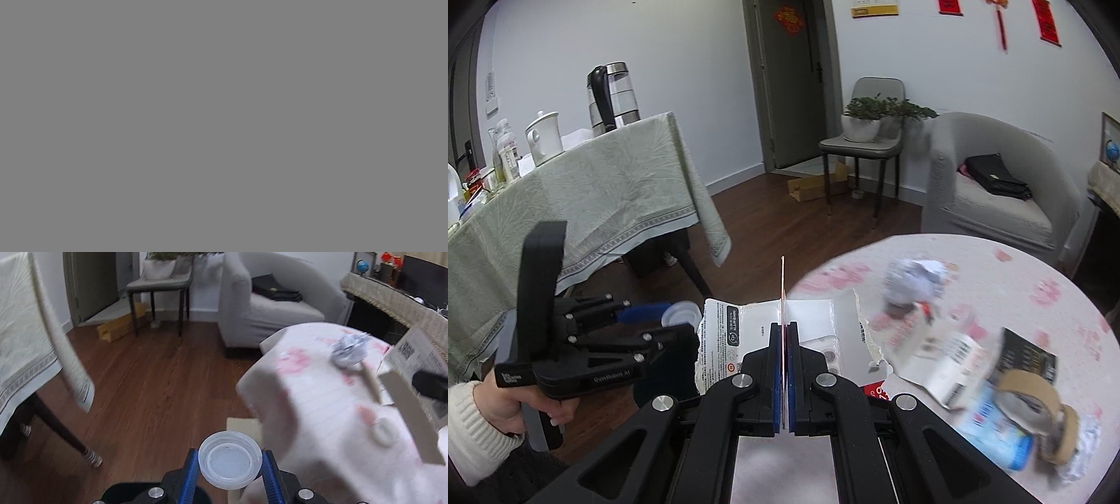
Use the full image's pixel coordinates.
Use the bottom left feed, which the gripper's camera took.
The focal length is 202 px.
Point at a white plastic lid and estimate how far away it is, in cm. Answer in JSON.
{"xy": [230, 460], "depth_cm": 12.5}
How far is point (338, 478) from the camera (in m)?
0.132
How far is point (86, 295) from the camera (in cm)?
155.3
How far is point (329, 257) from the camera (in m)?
1.186
